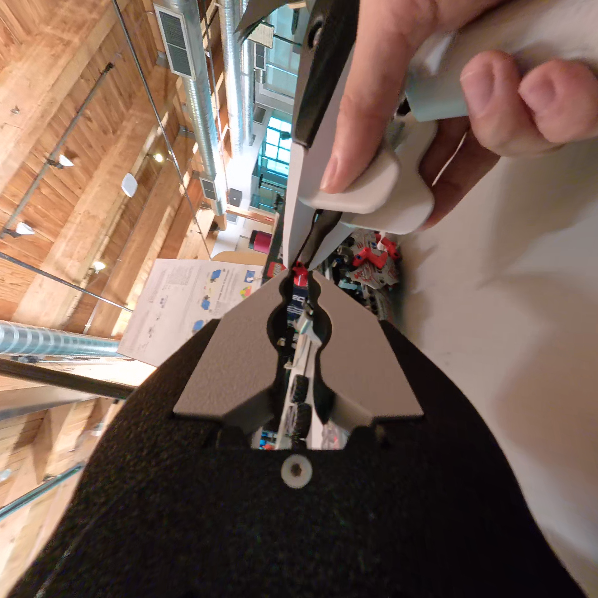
(1) Measure how much further back the surface at x=298, y=40 is relative to the surface at x=495, y=431.
Solution: 358.7 centimeters
(2) From the camera's point of view, which is nearer: the surface at x=90, y=43 or the surface at x=381, y=375?
Solution: The surface at x=381, y=375
(3) what is distance between the surface at x=381, y=375 and the surface at x=298, y=40
Solution: 528.8 centimeters
(4) Quick one: the surface at x=481, y=245 nearer the lens than the surface at x=85, y=254? Reply YES or NO.
Solution: YES
(5) Say the depth of the surface at x=405, y=375.
Solution: 7.5 centimeters
(6) Compute the norm of the vector from the surface at x=90, y=43 to the surface at x=85, y=254.
Solution: 209.5 centimeters
